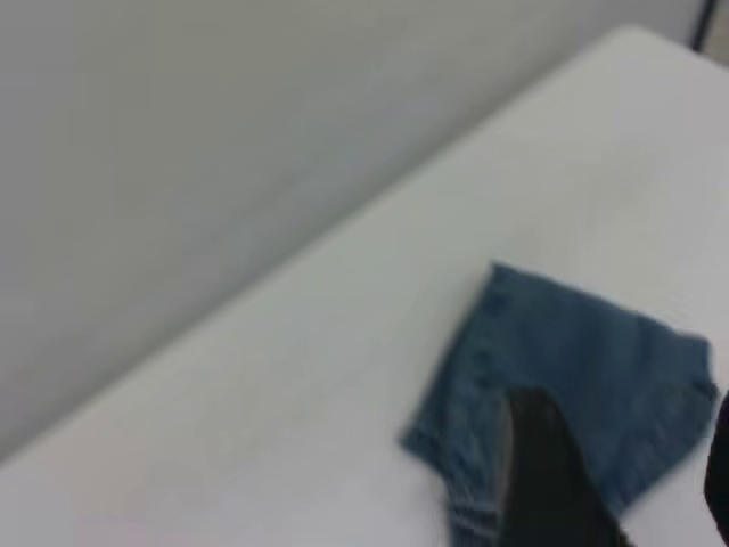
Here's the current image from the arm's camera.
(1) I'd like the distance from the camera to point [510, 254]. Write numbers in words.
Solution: Thirty-one inches
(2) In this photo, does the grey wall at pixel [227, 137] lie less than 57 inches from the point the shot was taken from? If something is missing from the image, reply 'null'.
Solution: Yes
